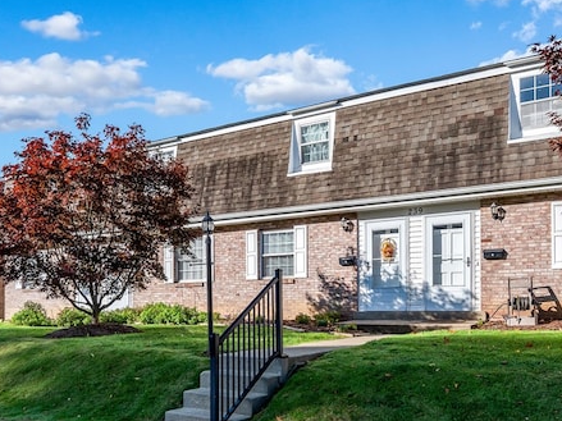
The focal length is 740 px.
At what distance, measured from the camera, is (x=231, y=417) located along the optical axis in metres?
8.29

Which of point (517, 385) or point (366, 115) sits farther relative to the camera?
point (366, 115)

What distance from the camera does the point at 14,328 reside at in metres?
20.6

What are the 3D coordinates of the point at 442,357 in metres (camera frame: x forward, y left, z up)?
(9.13, -1.99, -1.82)

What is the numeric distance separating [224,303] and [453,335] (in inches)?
363

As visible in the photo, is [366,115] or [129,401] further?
[366,115]

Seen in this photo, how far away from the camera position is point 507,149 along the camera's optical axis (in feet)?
49.7

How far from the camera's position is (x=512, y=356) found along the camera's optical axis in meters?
9.00

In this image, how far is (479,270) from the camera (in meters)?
15.6

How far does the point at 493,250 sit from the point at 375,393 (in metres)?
8.14

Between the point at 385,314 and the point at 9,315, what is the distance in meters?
16.4

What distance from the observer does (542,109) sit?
15.2m

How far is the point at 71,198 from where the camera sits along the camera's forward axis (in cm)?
1487

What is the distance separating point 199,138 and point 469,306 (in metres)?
9.85

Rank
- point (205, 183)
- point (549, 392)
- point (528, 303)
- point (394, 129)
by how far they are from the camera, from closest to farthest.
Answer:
point (549, 392)
point (528, 303)
point (394, 129)
point (205, 183)

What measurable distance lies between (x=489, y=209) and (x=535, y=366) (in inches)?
295

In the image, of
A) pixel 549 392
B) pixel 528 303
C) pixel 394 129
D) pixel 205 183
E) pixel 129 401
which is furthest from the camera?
pixel 205 183

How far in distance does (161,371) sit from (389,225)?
8.17 meters

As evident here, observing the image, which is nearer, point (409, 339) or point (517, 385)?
point (517, 385)

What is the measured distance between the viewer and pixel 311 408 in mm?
7902

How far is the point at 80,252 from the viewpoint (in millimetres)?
15143

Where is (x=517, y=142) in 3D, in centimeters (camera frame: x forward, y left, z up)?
(1507, -482, 138)

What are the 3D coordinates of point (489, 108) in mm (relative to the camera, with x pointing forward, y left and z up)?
(15709, -4424, 2171)
